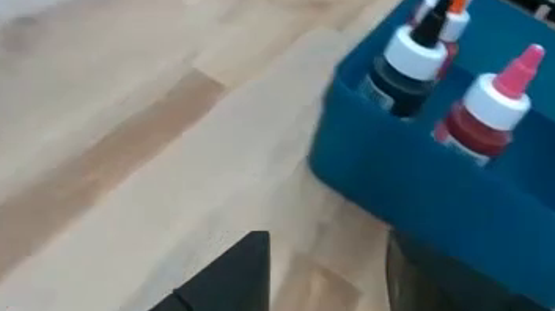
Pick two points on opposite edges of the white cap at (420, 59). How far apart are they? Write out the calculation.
Physical span ≈ 2.8 cm
Endpoints: (390, 40), (438, 70)
Span in pixels = √((438 − 390)² + (70 − 40)²) = 57 px
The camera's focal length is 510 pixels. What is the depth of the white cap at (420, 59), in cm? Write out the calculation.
Depth = focal length × physical span / span in pixels = 510 × 2.8 / 57 = 25.1 cm
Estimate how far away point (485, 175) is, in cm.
25.0
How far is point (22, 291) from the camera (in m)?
0.205
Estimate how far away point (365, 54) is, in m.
0.298
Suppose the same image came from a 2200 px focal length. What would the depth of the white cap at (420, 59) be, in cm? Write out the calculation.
Depth = focal length × physical span / span in pixels = 2200 × 2.8 / 57 = 108.1 cm
